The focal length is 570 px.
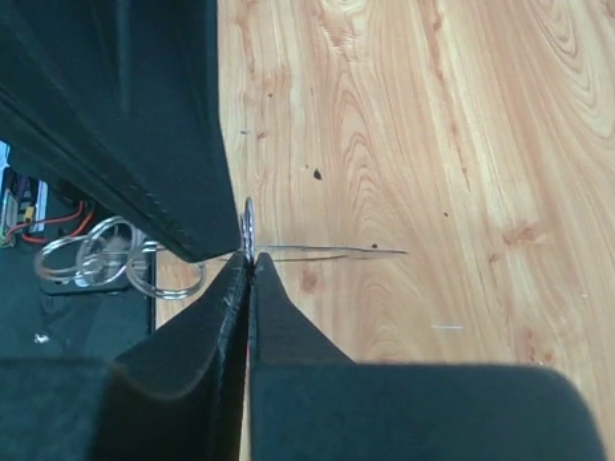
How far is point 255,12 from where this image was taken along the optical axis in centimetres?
52.0

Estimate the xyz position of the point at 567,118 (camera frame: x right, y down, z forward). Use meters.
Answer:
(0.220, -0.095, 0.490)

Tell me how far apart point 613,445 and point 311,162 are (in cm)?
29.0

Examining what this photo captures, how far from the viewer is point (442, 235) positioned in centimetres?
45.0

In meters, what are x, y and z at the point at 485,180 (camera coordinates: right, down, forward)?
(0.143, -0.041, 0.468)

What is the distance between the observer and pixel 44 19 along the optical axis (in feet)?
0.276

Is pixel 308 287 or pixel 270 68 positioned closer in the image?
pixel 308 287

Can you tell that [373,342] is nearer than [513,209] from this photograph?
Yes

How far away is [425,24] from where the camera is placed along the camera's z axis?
521 mm

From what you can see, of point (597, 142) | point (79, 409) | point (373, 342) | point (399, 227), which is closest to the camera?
point (79, 409)

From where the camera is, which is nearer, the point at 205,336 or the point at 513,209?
the point at 205,336

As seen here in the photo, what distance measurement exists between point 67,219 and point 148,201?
1.194 feet

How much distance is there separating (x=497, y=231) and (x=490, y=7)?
225 mm

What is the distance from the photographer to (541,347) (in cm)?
42.3

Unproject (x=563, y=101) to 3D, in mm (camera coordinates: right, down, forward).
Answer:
(220, -111, 497)

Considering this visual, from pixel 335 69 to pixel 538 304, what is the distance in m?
0.253

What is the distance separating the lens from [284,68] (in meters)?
0.500

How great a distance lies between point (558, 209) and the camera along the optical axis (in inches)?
18.16

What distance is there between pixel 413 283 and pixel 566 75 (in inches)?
9.49

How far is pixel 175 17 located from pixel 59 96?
0.038 metres

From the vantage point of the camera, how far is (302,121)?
481mm

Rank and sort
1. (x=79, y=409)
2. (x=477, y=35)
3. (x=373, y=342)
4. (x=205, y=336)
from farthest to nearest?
(x=477, y=35)
(x=373, y=342)
(x=205, y=336)
(x=79, y=409)

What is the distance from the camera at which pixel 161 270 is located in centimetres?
43.2
